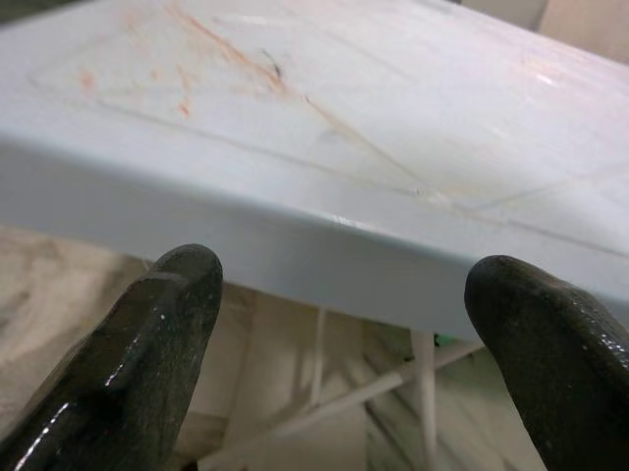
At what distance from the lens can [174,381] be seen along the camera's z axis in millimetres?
71

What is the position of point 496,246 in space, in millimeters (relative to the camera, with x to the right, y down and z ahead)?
(65, 5, 144)

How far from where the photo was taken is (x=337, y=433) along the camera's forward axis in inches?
32.00

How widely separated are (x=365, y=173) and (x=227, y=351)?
2.641 feet

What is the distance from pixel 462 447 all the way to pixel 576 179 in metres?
0.820

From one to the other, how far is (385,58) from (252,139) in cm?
19.0

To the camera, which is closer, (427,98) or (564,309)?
(564,309)

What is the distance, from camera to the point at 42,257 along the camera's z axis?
0.929 metres

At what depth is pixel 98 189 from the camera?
129 mm

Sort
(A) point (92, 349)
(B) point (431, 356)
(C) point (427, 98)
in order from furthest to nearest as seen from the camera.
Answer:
(B) point (431, 356), (C) point (427, 98), (A) point (92, 349)

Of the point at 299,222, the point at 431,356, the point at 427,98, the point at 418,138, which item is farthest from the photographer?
the point at 431,356

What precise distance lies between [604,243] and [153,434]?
0.186 meters

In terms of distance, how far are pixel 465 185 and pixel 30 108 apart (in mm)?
166

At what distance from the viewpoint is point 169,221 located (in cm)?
13.3

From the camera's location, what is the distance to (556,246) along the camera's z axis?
6.15 inches

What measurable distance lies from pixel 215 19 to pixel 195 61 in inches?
3.17

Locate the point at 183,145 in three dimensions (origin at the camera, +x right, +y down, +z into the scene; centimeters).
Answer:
(-4.7, -3.0, 13.8)

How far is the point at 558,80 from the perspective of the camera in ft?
1.382

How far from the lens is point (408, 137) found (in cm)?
19.6

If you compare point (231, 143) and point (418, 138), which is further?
point (418, 138)

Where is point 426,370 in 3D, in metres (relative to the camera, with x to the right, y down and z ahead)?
(0.139, 0.177, 0.508)

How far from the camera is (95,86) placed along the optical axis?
0.151 m

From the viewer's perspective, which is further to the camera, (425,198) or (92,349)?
(425,198)
